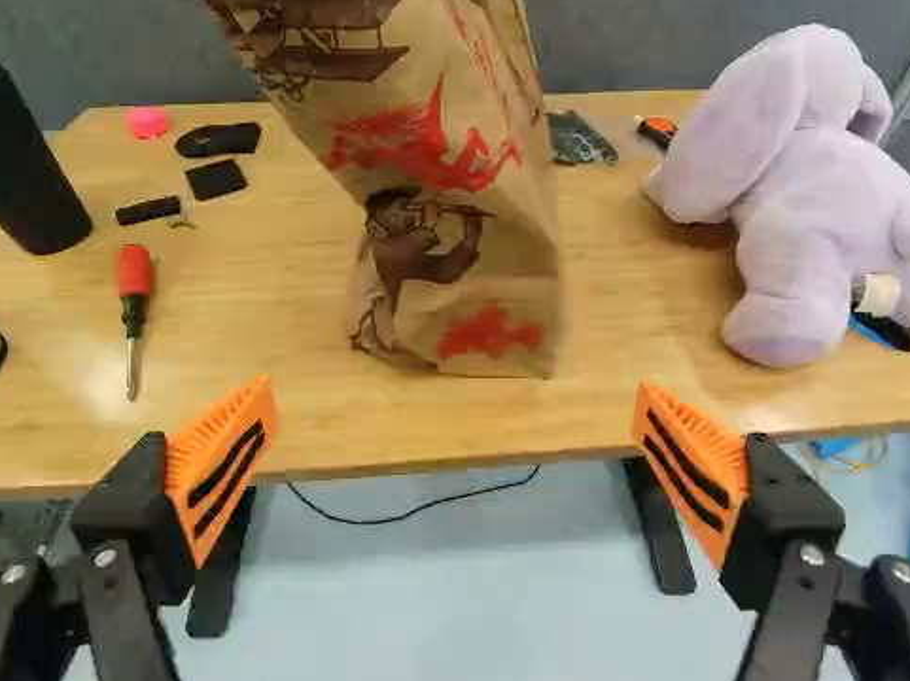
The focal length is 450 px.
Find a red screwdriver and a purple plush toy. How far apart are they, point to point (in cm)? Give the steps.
Red screwdriver: pixel (131, 261), depth: about 42.7 cm
Purple plush toy: pixel (774, 154), depth: about 38.2 cm
Difference across the image: about 58.5 cm
Depth difference = 42.7 - 38.2 = 4.5 cm
Total distance = sqrt(difference across the image^2 + depth difference^2) = sqrt(58.5^2 + 4.5^2) = 58.7 cm
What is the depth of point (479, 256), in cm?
28.4
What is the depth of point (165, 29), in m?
0.668
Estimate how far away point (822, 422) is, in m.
0.341
